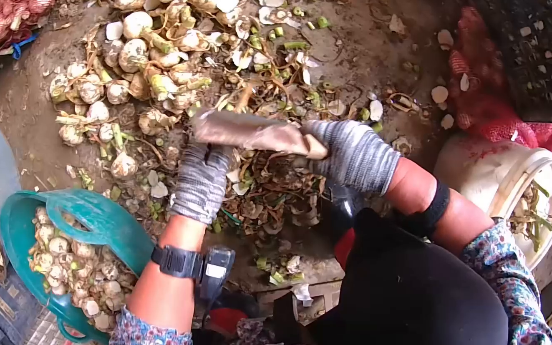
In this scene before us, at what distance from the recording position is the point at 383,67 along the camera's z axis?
1.415 ft

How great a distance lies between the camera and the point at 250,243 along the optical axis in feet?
1.870

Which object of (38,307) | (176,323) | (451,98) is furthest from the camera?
(38,307)

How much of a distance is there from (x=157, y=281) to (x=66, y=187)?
18.67 inches

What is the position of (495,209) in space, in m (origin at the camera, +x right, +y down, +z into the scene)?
(0.340, 0.042, 0.284)

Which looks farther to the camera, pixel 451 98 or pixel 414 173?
pixel 451 98

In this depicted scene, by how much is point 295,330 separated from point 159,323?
0.173m

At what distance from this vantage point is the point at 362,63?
430mm

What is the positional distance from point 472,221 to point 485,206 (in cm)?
13.7

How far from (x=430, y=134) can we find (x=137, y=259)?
2.094 feet

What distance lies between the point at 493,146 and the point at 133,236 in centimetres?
71.4

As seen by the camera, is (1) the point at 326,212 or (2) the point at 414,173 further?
(1) the point at 326,212

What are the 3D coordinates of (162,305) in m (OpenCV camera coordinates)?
(-0.134, 0.156, 0.252)

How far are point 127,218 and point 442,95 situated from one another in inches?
28.28

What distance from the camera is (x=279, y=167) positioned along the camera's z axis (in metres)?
0.442

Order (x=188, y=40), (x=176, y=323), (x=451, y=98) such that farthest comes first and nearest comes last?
1. (x=451, y=98)
2. (x=188, y=40)
3. (x=176, y=323)

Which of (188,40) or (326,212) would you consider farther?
(326,212)

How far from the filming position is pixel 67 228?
0.290 metres

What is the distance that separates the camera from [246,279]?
2.017 ft

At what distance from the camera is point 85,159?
48.4 centimetres

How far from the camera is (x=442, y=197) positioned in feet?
0.864

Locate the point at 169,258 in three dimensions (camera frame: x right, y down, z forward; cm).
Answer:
(-12.6, 10.0, 27.2)

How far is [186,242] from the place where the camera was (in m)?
0.292
